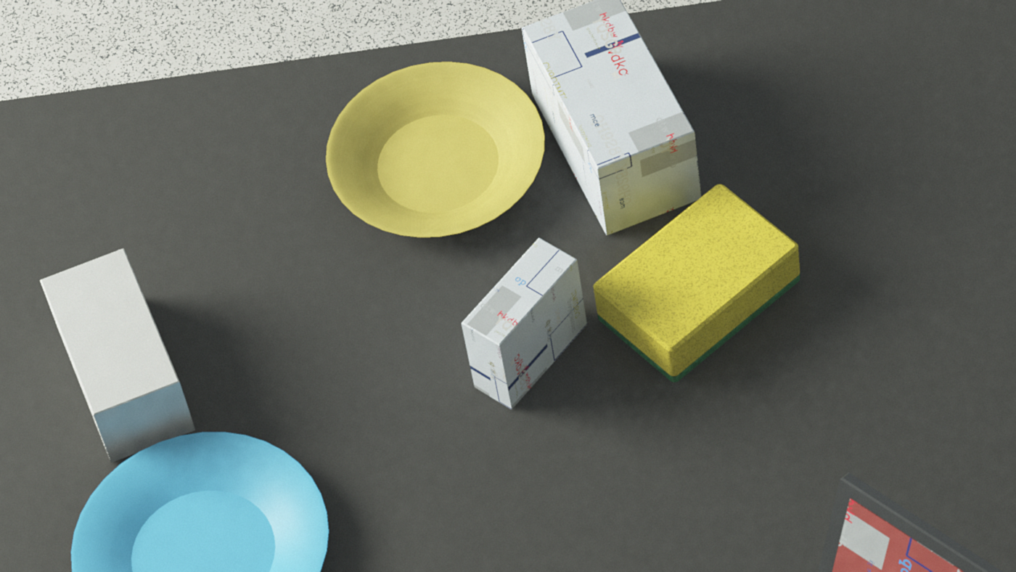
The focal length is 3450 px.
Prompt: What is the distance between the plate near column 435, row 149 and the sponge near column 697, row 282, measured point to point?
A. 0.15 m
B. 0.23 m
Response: B. 0.23 m

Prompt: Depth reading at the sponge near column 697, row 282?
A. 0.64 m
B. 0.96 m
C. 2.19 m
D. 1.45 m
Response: C. 2.19 m

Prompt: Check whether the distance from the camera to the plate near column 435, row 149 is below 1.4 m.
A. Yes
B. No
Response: B. No

